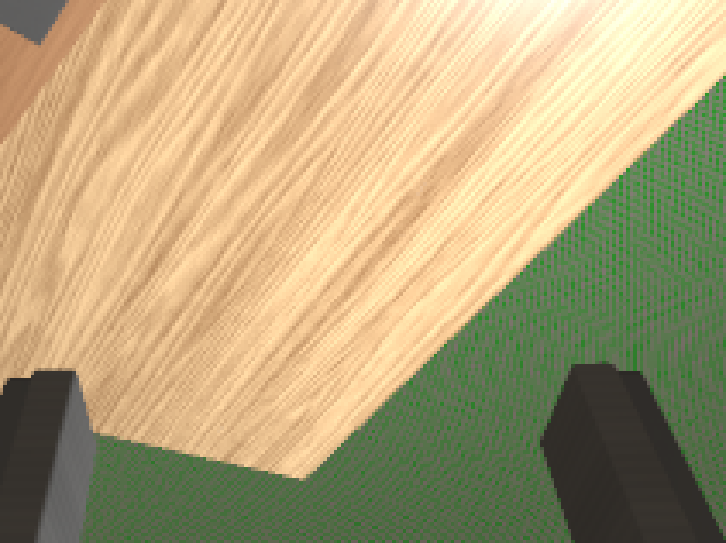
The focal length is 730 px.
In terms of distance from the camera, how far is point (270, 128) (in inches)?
14.49

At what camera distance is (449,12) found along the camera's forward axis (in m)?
0.336

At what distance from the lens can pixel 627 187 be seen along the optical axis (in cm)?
162.0

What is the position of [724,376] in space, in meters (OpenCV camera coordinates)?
(0.952, 0.264, 2.212)

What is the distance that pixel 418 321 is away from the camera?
50.2 cm

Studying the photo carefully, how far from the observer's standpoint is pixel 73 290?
434mm

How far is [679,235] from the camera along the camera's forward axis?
175.6 centimetres

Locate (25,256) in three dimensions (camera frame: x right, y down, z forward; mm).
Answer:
(-199, -8, 407)

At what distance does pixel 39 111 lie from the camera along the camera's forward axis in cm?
33.7

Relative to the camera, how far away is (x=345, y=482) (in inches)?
94.21

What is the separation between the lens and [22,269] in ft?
1.359

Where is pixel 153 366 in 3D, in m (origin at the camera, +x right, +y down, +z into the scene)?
(-0.147, 0.064, 0.499)
